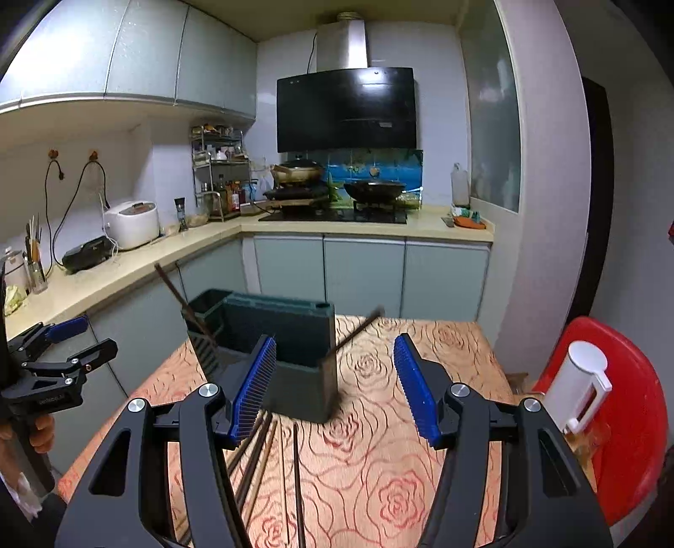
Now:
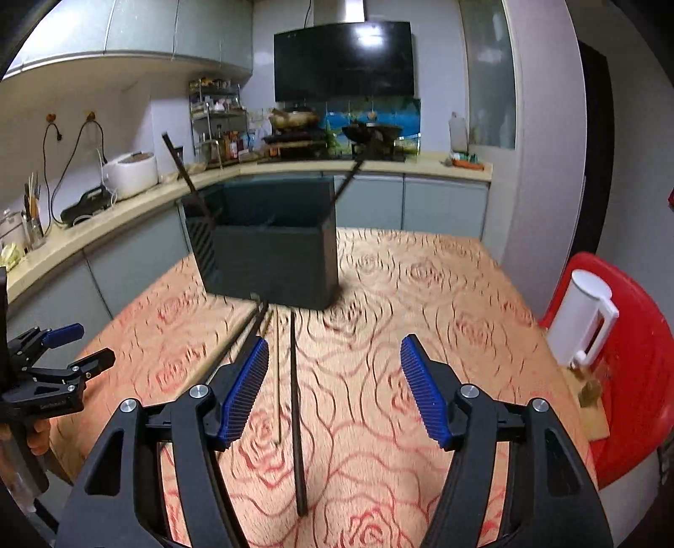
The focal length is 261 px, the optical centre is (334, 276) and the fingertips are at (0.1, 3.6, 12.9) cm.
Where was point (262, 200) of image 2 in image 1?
[263, 321]
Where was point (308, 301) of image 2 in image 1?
[309, 416]
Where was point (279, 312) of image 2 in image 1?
[283, 423]
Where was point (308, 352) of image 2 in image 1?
[310, 466]
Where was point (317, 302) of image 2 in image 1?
[317, 417]
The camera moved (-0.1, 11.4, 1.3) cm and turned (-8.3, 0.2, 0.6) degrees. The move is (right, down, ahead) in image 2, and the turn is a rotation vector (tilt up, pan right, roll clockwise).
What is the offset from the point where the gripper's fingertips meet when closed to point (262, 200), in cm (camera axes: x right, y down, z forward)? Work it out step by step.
Same point in image 1: (263, 321)
Lens distortion: too large to triangulate
Depth by eye ≈ 32.1 cm
Right of the camera ≈ -9.4 cm
Down from the camera ≈ -10.0 cm
From the fingertips = (right, down, depth) - fingertips = (-9.4, -10.0, 32.1) - (0.1, 3.6, 12.9) = (-9.5, -13.6, 19.2) cm
Is that point where the fingertips would close? no
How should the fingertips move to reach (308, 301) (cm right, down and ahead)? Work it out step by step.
Same point in image 1: (309, 416)
Lens distortion: too large to triangulate
Depth by eye ≈ 33.5 cm
Right of the camera = (x - centre x) × depth / focal length = (308 - 334) × 33.5 / 261 = -3.3 cm
Down from the camera = (y - centre y) × depth / focal length = (301 - 276) × 33.5 / 261 = 3.2 cm
From the fingertips = (right, down, depth) - fingertips = (-3.3, 3.2, 33.5) - (0.1, 3.6, 12.9) = (-3.4, -0.4, 20.6) cm
Is that point where the fingertips would close? no
